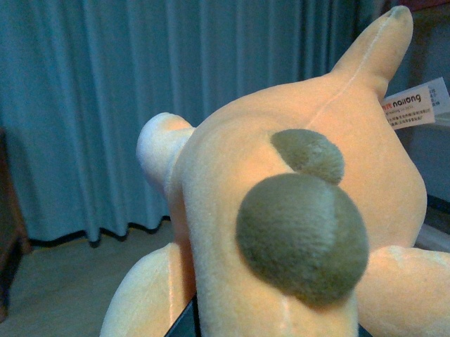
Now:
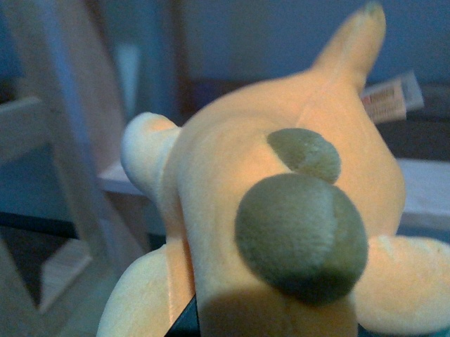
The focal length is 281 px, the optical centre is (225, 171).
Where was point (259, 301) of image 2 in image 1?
moved
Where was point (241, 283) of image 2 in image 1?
moved
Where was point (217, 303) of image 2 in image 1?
on the gripper
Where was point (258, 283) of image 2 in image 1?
moved
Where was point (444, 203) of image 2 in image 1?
out of view
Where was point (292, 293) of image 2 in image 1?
on the gripper
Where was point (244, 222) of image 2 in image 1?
on the gripper
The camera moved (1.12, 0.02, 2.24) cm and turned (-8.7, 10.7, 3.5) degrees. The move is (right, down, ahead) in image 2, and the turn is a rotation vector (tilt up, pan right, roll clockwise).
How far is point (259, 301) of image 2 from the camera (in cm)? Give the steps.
In image 1: it moved, so can't triangulate
Depth ~ 5.1 cm
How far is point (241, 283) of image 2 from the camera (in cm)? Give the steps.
In image 1: it moved, so can't triangulate
Depth ~ 5.3 cm
